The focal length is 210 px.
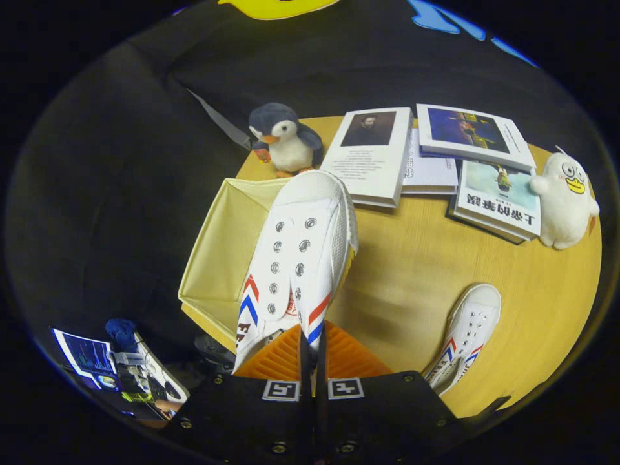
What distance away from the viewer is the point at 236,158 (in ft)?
3.164

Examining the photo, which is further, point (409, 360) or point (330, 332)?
point (409, 360)

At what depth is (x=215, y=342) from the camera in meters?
0.809

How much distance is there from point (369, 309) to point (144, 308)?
104.1 centimetres

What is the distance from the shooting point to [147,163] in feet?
2.099

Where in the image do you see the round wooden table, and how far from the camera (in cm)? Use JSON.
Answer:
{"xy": [403, 271], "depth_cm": 33.4}

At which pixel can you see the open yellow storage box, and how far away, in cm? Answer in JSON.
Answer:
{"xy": [217, 252], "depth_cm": 37.2}

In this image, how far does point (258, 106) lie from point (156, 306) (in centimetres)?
113.9

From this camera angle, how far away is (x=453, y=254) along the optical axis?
30.5 cm

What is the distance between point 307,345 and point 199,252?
0.991ft

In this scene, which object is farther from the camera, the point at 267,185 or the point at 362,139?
the point at 362,139

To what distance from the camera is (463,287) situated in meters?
0.275

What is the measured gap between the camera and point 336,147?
41.3 centimetres

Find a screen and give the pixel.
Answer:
(87, 358)

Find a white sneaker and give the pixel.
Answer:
(296, 258)

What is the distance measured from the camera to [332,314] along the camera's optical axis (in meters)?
0.357

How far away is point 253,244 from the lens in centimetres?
46.1

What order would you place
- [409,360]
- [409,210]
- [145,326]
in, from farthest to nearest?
[145,326] > [409,210] > [409,360]

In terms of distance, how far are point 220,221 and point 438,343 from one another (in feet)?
1.506

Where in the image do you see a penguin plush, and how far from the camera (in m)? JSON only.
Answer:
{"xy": [283, 139], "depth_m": 0.389}

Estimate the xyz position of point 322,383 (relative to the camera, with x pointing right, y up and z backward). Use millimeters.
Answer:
(5, -72, -67)

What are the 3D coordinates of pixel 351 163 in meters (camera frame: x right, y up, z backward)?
(0.075, 0.147, -0.370)

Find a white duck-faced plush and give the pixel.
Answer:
[564, 201]
